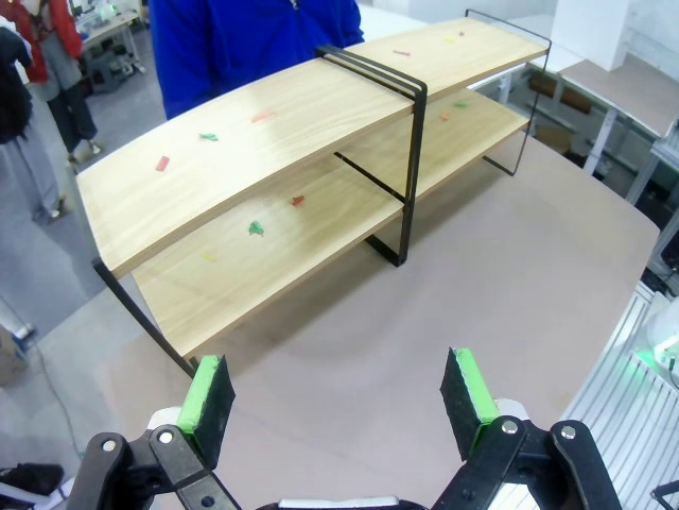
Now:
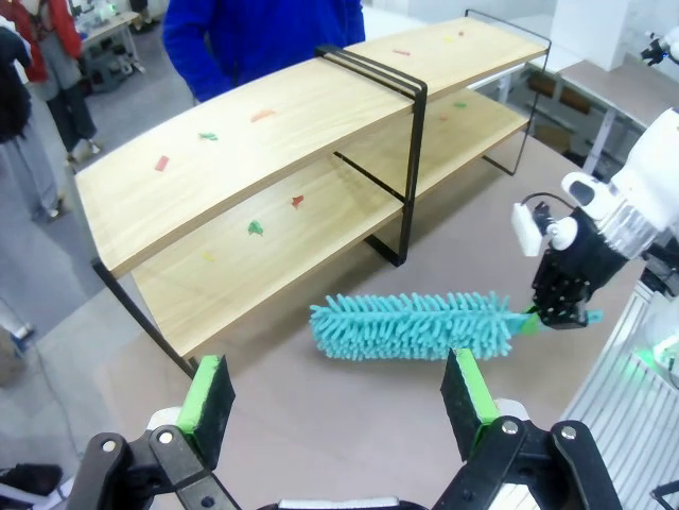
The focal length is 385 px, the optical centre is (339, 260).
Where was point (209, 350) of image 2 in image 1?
[209, 349]
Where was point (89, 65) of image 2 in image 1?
[90, 65]
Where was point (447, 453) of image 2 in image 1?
[446, 452]
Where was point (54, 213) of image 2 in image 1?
[55, 213]
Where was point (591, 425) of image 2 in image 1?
[591, 425]
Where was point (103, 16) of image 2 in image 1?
[103, 16]
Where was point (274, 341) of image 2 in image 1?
[274, 341]
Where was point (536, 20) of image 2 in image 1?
[536, 20]
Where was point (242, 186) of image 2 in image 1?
[242, 186]
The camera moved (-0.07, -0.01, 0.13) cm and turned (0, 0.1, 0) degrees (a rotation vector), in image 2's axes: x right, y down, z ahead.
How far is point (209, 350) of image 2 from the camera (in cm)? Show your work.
Same point in image 1: (209, 349)
Lens distortion: too large to triangulate
Depth by eye ≈ 62.3 cm
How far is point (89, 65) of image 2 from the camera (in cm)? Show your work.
Same point in image 1: (90, 65)
Lens distortion: too large to triangulate
Depth by eye ≈ 274.7 cm
